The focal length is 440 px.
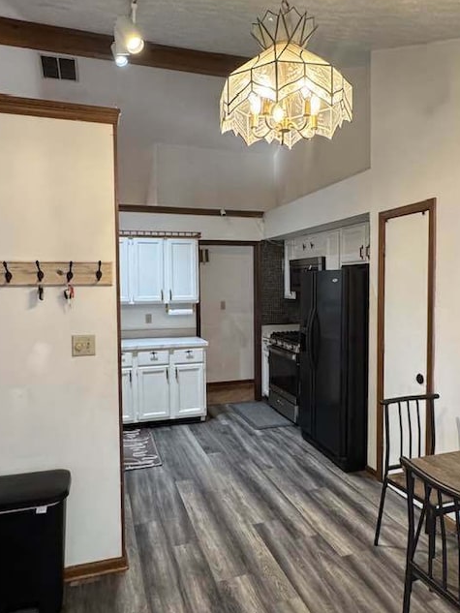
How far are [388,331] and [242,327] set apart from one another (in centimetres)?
301

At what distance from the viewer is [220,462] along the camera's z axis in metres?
3.89

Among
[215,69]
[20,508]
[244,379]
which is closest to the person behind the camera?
[20,508]

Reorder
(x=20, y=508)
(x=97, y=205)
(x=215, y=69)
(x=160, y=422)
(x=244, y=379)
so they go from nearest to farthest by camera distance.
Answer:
(x=20, y=508) → (x=97, y=205) → (x=215, y=69) → (x=160, y=422) → (x=244, y=379)

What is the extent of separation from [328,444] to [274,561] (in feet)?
4.95

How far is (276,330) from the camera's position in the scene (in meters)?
5.94

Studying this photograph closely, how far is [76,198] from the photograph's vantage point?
2.36 m

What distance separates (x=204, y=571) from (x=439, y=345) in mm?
1973

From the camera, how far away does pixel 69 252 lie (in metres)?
2.36

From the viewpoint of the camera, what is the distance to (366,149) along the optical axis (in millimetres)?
3927

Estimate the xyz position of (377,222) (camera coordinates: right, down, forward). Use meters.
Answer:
(1.16, -0.67, 3.46)

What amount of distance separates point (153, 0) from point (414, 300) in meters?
2.47

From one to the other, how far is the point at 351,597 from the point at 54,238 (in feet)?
7.81

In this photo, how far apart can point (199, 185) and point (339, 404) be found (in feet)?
11.5

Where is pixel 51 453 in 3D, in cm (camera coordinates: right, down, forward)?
(-94, 78, 238)

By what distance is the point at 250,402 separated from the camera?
5720 mm

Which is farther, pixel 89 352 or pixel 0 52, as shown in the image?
pixel 0 52

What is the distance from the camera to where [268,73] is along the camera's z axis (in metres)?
1.85

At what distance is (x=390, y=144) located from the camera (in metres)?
3.26

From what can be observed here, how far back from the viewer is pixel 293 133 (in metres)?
2.22

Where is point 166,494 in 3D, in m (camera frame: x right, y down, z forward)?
(-0.48, 1.40, 3.34)

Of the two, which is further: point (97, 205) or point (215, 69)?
point (215, 69)

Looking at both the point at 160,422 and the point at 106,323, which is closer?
the point at 106,323
